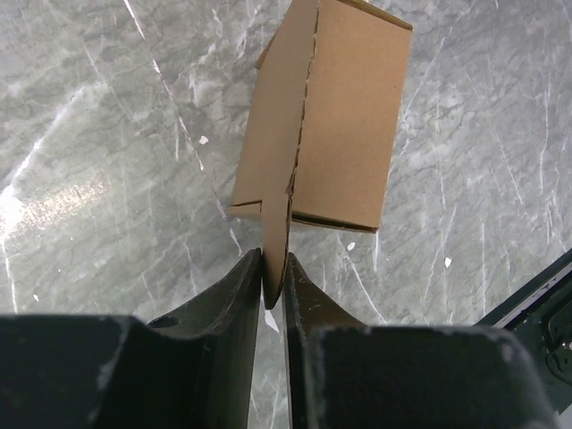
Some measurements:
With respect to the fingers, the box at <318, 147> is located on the right.
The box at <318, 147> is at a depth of 16.4 centimeters.
